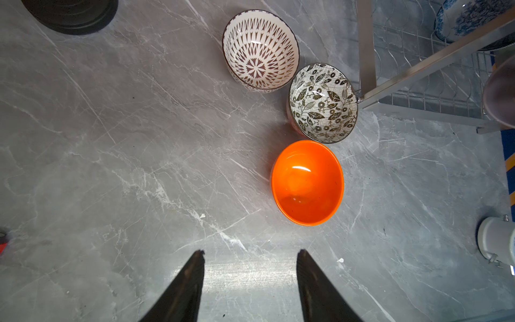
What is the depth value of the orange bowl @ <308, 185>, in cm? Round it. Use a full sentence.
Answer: The depth of the orange bowl @ <308, 185> is 29 cm.
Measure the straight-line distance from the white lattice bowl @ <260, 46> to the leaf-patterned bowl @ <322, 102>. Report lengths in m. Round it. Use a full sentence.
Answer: Measured point to point, the white lattice bowl @ <260, 46> and the leaf-patterned bowl @ <322, 102> are 0.14 m apart.
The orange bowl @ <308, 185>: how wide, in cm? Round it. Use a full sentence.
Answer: From the image, the width of the orange bowl @ <308, 185> is estimated at 11 cm.
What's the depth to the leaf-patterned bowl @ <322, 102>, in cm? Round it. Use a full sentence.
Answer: The leaf-patterned bowl @ <322, 102> lies at roughly 32 cm from the camera.
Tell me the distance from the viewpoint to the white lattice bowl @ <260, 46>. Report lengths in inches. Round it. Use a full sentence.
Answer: In camera coordinates, the white lattice bowl @ <260, 46> has a depth of 12 in.
